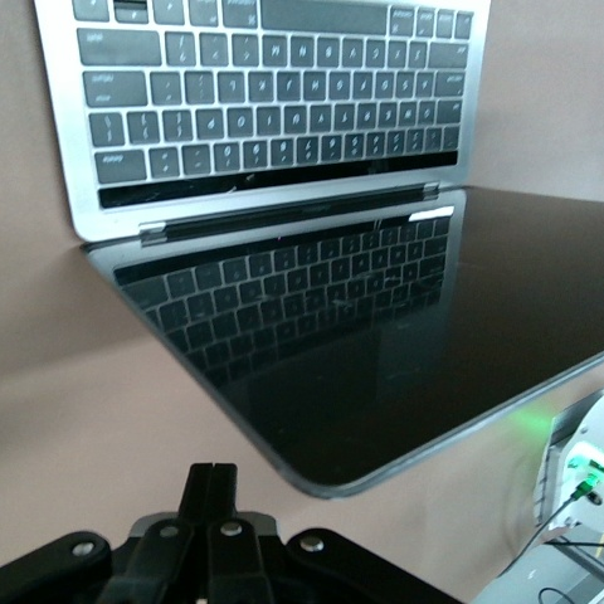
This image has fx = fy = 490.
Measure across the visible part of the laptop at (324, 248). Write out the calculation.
Actual size ~ 19.6 cm
Edges: (84, 248), (458, 248)
Size in pixels = 458 - 84 = 374 px
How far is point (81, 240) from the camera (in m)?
0.261
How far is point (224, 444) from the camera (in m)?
0.356
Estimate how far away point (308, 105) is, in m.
0.295
